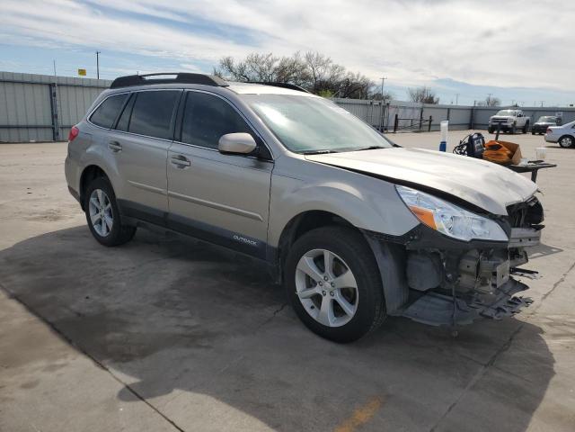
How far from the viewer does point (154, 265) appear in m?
4.89

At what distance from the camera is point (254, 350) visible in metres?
3.27

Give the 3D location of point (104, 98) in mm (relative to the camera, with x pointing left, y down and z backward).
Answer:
(2099, -1346, -5562)

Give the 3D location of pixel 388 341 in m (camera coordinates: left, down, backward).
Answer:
(-0.72, 0.90, -3.47)

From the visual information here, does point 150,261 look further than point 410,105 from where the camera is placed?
No

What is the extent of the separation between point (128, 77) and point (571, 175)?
40.6 feet

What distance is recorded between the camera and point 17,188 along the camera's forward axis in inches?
355

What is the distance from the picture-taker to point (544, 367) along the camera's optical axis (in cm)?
317

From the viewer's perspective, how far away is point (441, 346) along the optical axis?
3412mm

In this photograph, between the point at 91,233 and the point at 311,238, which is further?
the point at 91,233

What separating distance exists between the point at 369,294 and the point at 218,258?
2444mm

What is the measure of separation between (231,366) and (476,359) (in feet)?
5.35

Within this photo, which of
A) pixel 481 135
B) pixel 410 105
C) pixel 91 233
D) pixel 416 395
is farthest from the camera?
pixel 410 105

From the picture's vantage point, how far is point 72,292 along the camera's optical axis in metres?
4.15

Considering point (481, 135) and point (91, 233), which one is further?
point (481, 135)

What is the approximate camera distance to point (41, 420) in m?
2.52

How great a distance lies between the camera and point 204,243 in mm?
4273

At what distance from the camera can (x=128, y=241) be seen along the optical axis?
218 inches

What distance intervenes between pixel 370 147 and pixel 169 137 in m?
1.85

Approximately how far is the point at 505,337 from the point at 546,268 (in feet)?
6.36

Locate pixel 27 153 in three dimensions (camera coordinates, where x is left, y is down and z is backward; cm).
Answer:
(834, -200, -1554)

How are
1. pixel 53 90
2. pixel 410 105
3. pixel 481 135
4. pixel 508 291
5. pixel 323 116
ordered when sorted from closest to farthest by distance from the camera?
pixel 508 291 → pixel 323 116 → pixel 481 135 → pixel 53 90 → pixel 410 105

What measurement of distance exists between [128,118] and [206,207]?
1.66m
